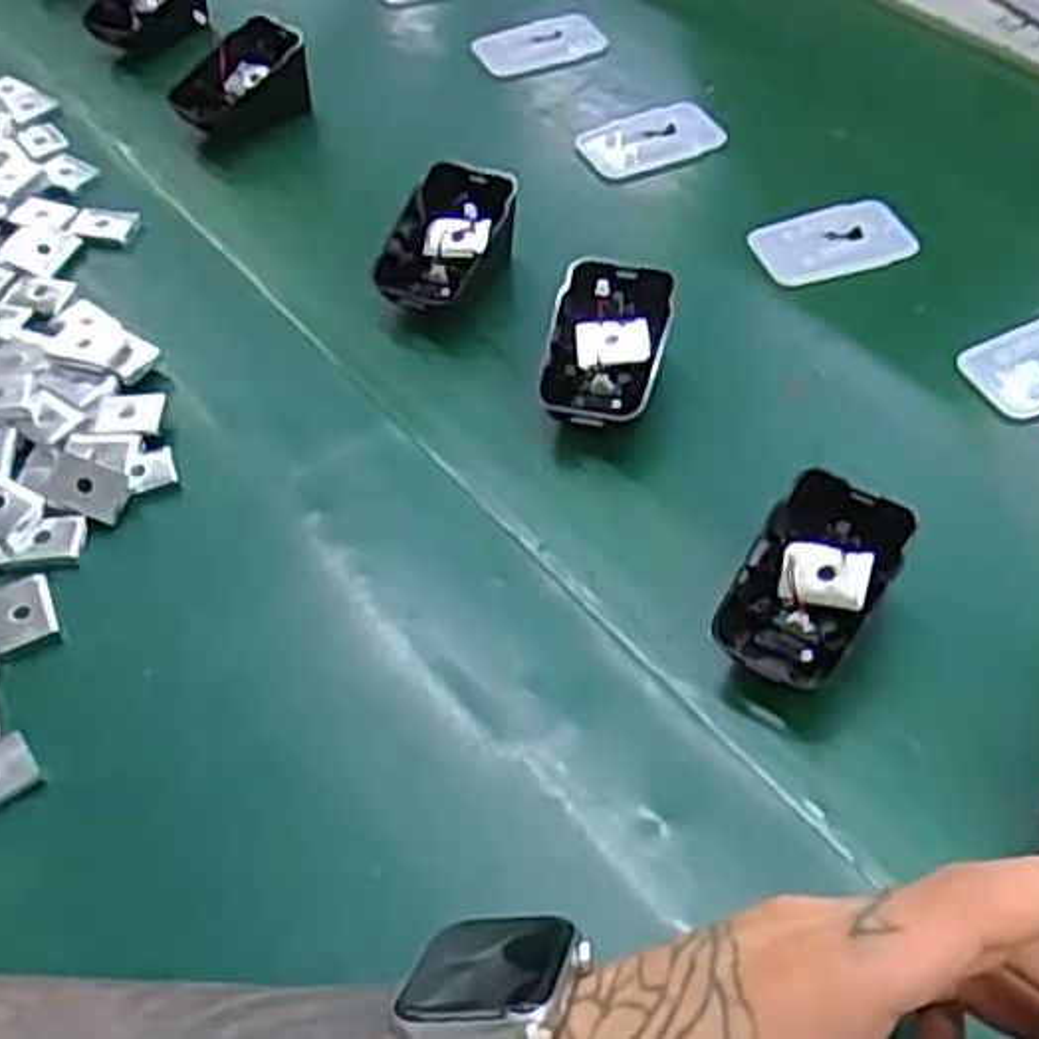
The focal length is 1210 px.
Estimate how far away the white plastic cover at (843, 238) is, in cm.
54.7
